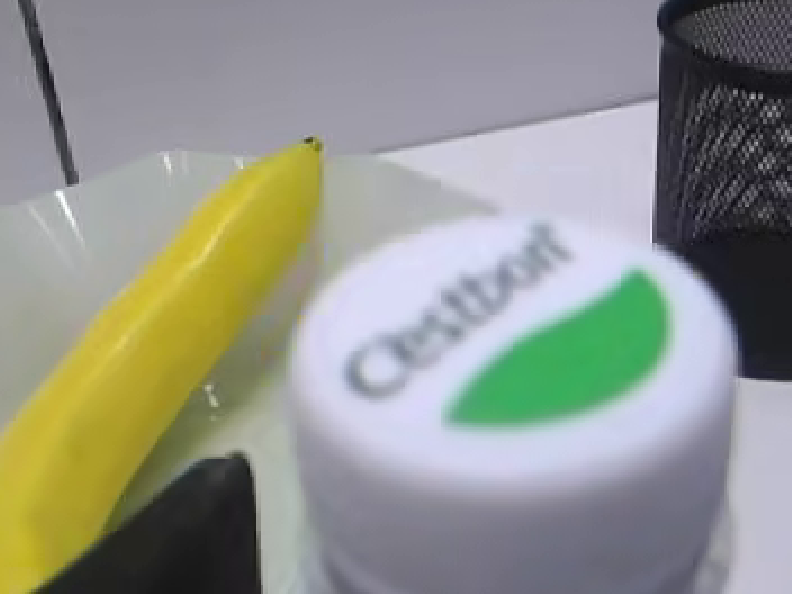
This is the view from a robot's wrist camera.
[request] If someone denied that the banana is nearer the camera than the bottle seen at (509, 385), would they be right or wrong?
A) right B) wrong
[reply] A
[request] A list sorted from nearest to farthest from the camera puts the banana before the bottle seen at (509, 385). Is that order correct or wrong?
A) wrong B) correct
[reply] A
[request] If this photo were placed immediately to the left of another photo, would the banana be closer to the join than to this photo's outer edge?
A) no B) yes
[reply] A
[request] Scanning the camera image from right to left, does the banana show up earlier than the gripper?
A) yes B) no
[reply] B
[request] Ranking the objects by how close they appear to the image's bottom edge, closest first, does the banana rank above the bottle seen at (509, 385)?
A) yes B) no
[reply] A
